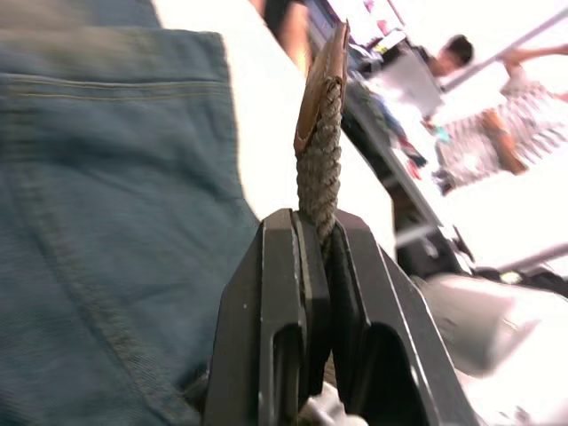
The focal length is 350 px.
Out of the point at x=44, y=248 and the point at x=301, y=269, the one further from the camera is the point at x=44, y=248.
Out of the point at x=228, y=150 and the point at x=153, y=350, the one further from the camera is the point at x=228, y=150.
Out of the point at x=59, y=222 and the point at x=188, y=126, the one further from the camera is the point at x=188, y=126.
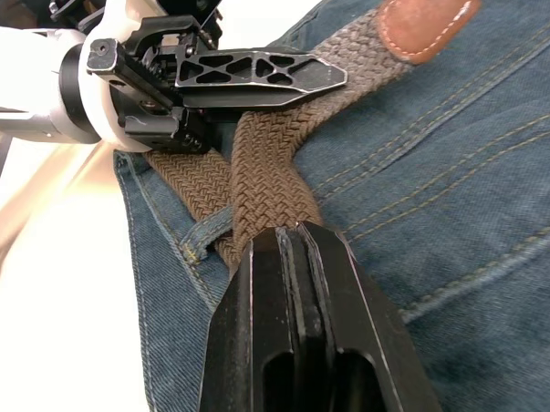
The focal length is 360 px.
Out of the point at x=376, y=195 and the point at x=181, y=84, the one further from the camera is the point at x=181, y=84.
